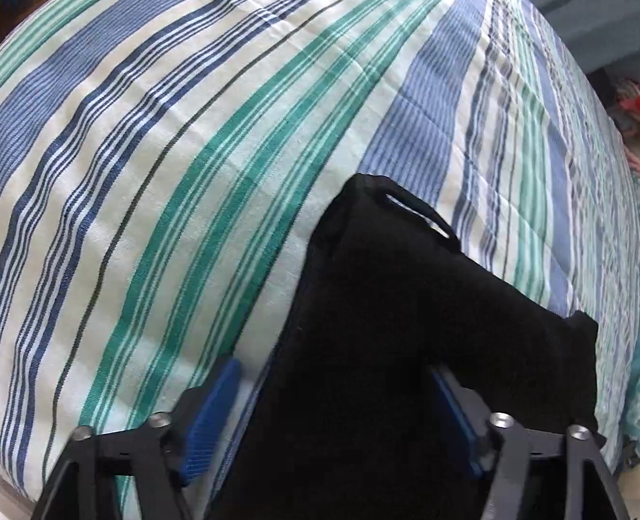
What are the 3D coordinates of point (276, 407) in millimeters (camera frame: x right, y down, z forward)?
(-15, 49, 90)

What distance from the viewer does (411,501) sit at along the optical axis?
92 mm

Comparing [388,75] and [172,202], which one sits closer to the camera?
[172,202]

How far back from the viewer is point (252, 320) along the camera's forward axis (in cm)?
10.9

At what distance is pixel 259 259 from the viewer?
0.371 ft

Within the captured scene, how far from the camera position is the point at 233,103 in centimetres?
11.8

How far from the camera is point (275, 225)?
0.386 ft

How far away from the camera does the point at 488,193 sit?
7.32 inches

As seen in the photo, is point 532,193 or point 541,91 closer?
point 532,193

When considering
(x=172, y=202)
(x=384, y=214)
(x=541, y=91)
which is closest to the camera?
(x=172, y=202)

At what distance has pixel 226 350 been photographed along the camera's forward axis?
10.4 cm

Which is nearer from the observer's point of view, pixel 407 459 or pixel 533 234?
pixel 407 459

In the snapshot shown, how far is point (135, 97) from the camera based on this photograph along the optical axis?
0.327 feet

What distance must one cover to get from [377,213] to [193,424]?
0.336 feet

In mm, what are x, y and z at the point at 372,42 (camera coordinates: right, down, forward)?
(35, -155, 165)

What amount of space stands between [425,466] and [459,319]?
0.225ft

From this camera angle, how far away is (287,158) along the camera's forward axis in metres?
0.125

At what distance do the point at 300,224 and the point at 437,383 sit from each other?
82 mm

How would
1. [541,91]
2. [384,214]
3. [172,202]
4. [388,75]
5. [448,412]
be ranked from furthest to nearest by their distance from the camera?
[541,91] > [388,75] > [384,214] > [172,202] > [448,412]

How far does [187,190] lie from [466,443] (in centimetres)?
12.8

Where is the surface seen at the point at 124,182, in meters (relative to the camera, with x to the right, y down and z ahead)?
(-0.077, -0.032, 0.095)

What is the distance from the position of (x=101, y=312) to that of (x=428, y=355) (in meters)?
0.131

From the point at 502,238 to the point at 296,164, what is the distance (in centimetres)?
15.2
